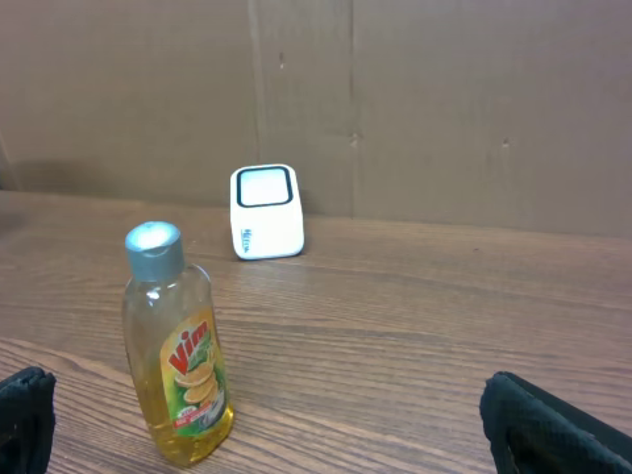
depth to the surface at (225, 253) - 56.4cm
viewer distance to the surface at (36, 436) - 8.3cm
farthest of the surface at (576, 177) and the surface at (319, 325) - the surface at (576, 177)
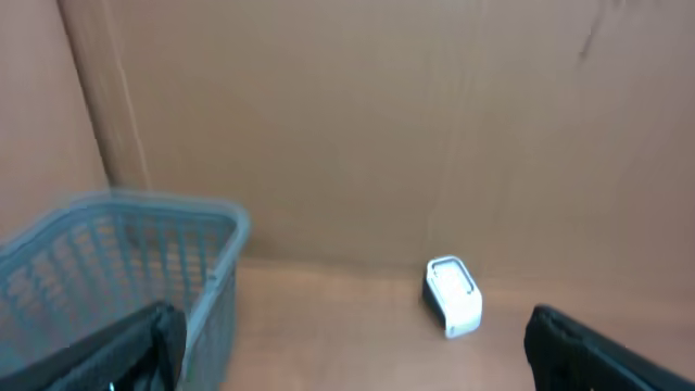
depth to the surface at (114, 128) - 76.5cm
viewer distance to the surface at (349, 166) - 74.0cm
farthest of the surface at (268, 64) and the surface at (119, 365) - the surface at (268, 64)
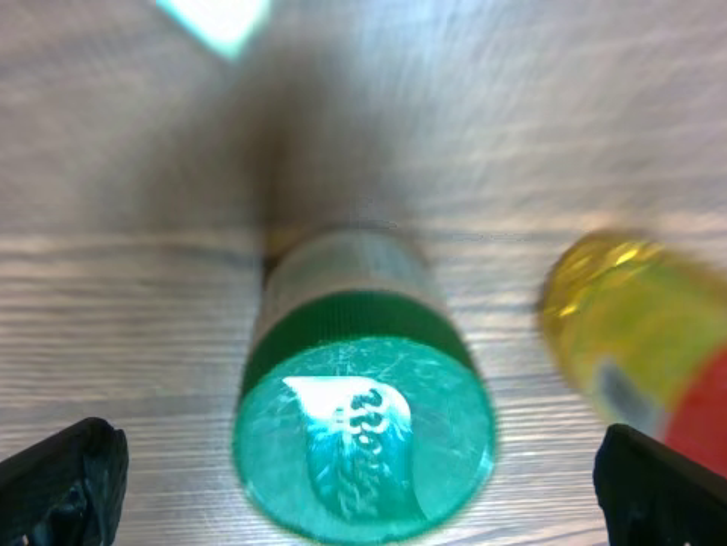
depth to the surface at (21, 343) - 19.1cm
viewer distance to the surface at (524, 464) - 23.4cm
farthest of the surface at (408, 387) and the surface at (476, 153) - the surface at (476, 153)
